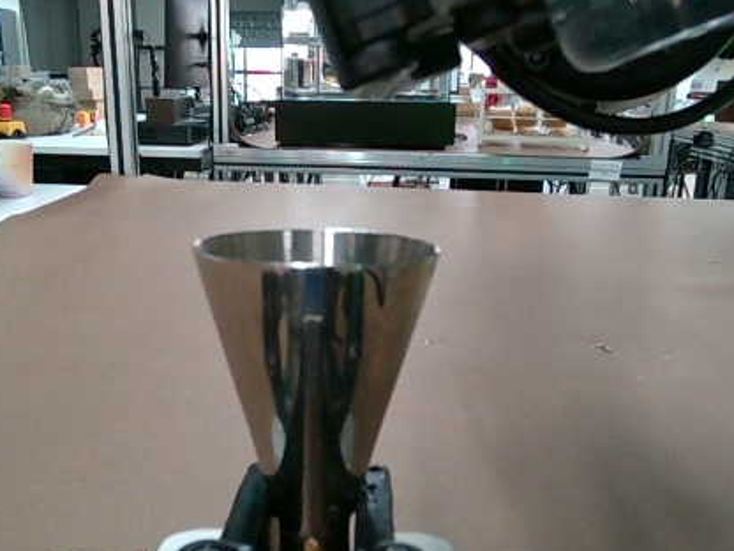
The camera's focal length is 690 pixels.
**Question:** Estimate how far from the lens the jigger located at (x=314, y=341) is. In metres, please.
**Answer:** 0.106 meters.

**Question:** Estimate how far from the lens the point at (x=584, y=272) is. In metres, please.
**Answer:** 0.722 meters.

**Question:** Estimate how far from the lens the point at (x=96, y=438) is. In metres, please.
**Answer:** 0.375 meters.

